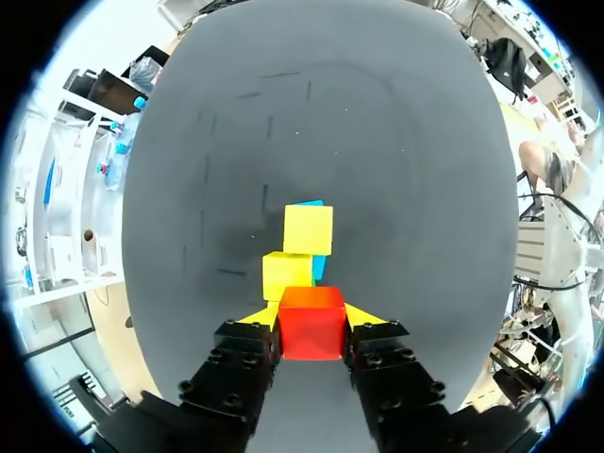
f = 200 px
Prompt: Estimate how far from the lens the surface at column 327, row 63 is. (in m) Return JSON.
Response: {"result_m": 0.206}

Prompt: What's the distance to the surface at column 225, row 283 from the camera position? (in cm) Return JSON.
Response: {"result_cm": 22.3}

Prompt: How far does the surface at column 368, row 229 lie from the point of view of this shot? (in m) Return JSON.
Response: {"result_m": 0.207}

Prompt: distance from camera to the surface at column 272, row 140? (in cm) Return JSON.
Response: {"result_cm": 21.5}

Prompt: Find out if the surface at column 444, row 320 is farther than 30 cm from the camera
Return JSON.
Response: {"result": false}

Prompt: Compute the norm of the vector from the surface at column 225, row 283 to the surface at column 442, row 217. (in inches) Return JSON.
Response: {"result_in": 10.8}

